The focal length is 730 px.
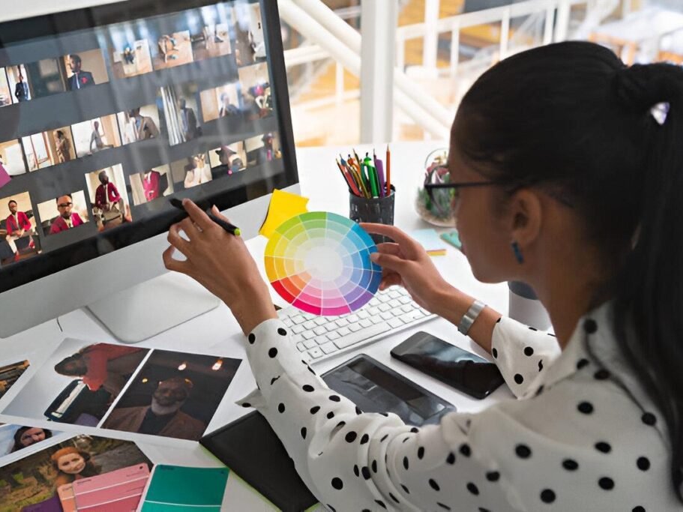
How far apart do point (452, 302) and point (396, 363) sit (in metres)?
0.12

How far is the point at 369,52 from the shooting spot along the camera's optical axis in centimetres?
212

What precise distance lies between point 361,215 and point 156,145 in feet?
1.22

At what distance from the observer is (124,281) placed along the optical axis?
3.54ft

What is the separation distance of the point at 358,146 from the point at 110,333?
84 cm

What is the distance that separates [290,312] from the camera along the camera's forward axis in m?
1.14

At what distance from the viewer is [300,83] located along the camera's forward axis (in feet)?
14.0

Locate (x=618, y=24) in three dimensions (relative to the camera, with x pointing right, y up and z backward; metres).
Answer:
(1.36, 1.13, -3.58)

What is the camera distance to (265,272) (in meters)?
1.17

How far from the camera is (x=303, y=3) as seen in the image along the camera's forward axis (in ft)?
7.63

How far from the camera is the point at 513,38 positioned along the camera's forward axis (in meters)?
4.04

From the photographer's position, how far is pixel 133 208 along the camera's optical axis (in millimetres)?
1045

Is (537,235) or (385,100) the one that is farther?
(385,100)

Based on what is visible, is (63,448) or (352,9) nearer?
(63,448)

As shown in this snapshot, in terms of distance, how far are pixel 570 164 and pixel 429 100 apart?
75.9 inches

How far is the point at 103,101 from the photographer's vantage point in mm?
965

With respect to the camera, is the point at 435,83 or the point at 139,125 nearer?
the point at 139,125

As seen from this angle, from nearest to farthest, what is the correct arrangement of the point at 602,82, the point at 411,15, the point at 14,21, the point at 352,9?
the point at 602,82
the point at 14,21
the point at 352,9
the point at 411,15

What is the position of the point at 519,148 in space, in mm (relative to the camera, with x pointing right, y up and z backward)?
(157, 95, -647)

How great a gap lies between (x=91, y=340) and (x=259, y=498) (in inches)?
16.5

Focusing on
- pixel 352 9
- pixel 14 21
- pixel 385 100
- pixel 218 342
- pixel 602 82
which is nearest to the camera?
pixel 602 82

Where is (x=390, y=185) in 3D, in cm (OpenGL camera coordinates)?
(8, 12, -124)

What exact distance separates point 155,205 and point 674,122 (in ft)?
2.34
